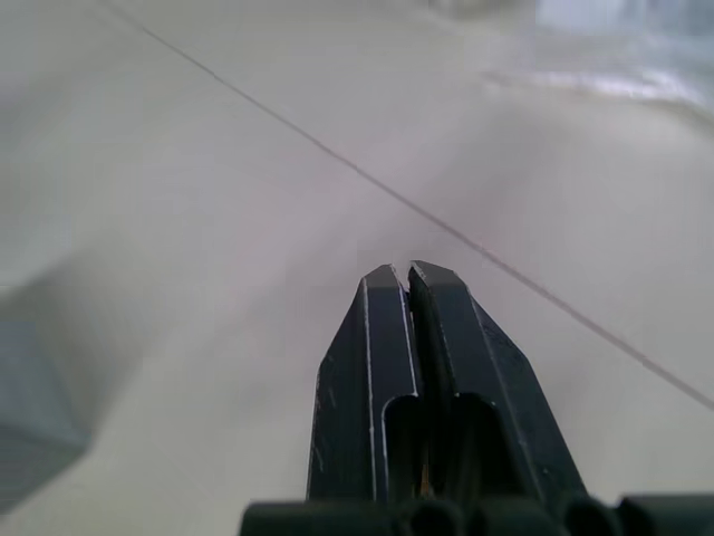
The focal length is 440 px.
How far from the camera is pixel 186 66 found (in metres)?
0.32

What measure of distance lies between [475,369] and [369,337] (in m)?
0.02

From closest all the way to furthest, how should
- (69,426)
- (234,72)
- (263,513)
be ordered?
(263,513), (69,426), (234,72)

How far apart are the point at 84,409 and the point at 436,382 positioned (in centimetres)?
17.3

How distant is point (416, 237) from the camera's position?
0.738 feet

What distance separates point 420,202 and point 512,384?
183 mm

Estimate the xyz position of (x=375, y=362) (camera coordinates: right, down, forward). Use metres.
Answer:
(0.003, 0.014, 0.063)

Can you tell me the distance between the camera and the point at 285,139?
0.27 metres

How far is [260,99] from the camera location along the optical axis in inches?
11.67

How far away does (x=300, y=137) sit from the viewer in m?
0.27

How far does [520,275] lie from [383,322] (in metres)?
0.16

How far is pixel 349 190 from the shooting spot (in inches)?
9.62

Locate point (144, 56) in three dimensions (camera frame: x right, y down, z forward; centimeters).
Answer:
(-16.5, -16.0, 33.2)

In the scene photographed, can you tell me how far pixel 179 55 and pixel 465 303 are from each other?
343 millimetres

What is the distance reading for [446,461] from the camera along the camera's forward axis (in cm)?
6.3

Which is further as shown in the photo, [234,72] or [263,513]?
[234,72]

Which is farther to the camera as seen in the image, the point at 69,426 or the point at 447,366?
the point at 69,426

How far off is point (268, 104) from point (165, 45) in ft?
0.40

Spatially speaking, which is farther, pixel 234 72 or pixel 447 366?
pixel 234 72

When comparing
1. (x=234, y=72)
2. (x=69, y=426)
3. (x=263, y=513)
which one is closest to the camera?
(x=263, y=513)

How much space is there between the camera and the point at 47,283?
0.704 ft

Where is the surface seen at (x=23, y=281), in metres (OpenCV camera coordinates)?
(-0.167, 0.009, 0.215)

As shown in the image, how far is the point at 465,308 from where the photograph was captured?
0.07 meters
